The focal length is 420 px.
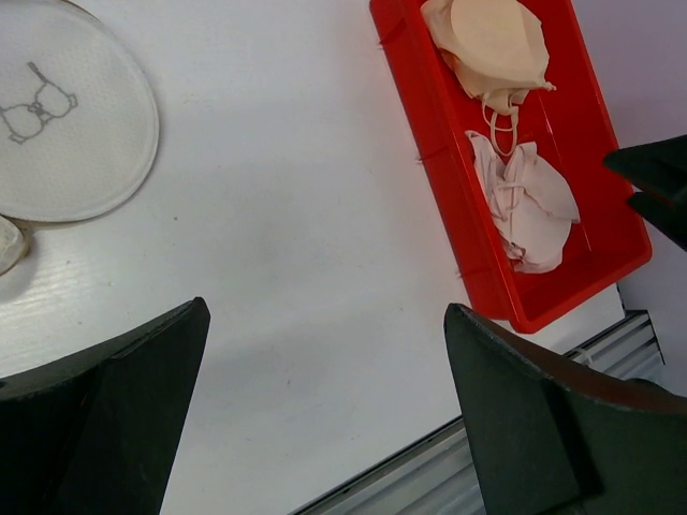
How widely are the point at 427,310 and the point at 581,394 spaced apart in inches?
16.15

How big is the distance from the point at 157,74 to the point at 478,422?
0.393 metres

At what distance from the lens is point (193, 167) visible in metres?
0.378

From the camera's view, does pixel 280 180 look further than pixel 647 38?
No

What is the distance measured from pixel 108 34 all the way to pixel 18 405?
1.156 feet

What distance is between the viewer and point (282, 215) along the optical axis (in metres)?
0.411

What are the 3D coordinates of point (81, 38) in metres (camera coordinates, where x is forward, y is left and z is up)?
(0.313, 0.197, 0.168)

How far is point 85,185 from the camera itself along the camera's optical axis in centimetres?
33.0

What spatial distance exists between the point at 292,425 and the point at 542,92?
1.855 ft

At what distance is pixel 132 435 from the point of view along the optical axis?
0.321 ft

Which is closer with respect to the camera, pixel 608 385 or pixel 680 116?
pixel 608 385

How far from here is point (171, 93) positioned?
1.239 ft

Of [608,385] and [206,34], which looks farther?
[206,34]

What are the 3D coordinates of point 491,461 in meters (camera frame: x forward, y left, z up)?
(0.105, -0.038, -0.051)

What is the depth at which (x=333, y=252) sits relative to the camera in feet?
1.413

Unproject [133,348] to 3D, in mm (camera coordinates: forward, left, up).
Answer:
(99, 49, -21)

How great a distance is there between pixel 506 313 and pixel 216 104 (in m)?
0.362

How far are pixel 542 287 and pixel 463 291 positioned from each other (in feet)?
0.398

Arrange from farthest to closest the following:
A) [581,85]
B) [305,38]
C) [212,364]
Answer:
[581,85] → [305,38] → [212,364]

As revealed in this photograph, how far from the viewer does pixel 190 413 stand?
0.349m

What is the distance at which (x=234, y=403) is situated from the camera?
0.366 m

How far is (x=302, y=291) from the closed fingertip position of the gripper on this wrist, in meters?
0.262

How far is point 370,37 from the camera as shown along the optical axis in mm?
493

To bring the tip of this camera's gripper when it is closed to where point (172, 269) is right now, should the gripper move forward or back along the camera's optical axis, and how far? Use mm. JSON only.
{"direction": "forward", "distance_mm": 209}

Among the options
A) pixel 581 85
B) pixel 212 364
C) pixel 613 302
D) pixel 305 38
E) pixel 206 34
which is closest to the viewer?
pixel 212 364

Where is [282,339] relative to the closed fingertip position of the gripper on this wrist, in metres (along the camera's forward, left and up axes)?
(0.244, 0.049, -0.057)

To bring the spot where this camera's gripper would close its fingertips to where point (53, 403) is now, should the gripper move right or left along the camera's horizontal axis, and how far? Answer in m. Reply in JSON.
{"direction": "left", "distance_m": 0.044}
